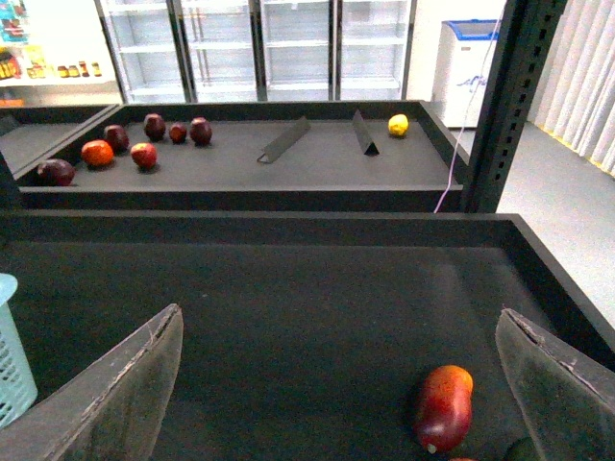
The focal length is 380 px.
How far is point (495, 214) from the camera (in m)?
0.80
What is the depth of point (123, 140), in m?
1.26
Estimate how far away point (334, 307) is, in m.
0.67
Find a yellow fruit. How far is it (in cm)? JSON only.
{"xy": [398, 124], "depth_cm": 132.3}
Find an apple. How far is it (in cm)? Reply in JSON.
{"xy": [144, 154], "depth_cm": 113.6}
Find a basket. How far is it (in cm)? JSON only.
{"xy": [17, 388], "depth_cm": 47.4}
